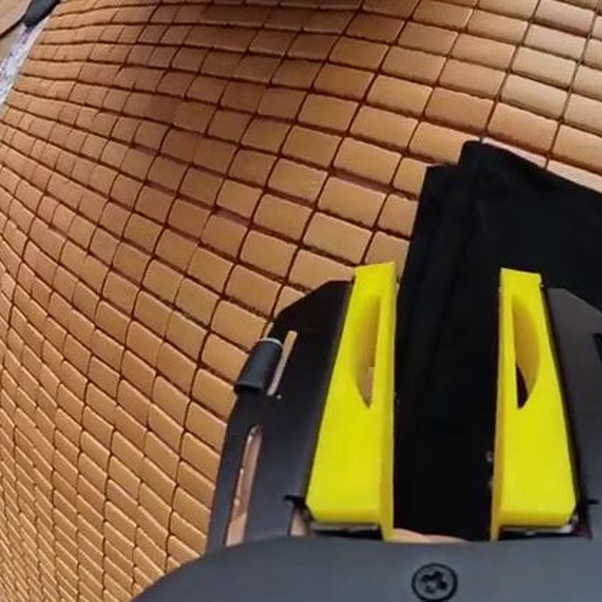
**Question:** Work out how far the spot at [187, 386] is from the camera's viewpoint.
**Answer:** 13.6 inches

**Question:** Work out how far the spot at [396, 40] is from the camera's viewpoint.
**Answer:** 11.2 inches

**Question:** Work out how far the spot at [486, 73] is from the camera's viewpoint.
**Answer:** 9.8 inches

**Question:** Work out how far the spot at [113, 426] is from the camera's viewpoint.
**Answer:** 15.6 inches

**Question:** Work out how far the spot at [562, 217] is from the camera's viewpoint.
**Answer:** 8.5 inches

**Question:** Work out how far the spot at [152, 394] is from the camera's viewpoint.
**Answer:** 14.5 inches

